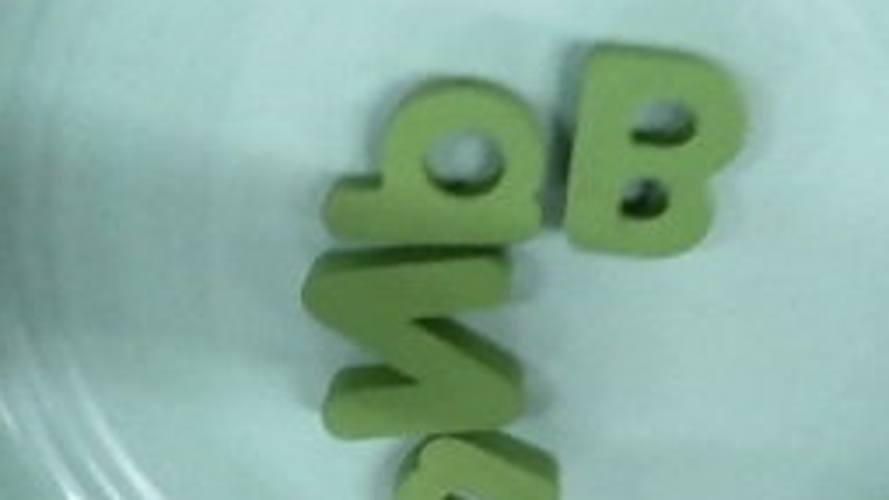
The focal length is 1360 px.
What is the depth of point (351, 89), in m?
0.20
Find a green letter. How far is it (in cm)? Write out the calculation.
Pixel: (663, 113)
Edges: (644, 253), (669, 55)
Size in the image = sqrt((669 - 644)**2 + (253 - 55)**2) = 200 px
Physical size ~ 3.0 cm
Distance from the camera = focal length * physical size / size in the image = 1360 * 3.0 / 200 = 20.4 cm
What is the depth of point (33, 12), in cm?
18.9
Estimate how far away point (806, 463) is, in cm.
22.2
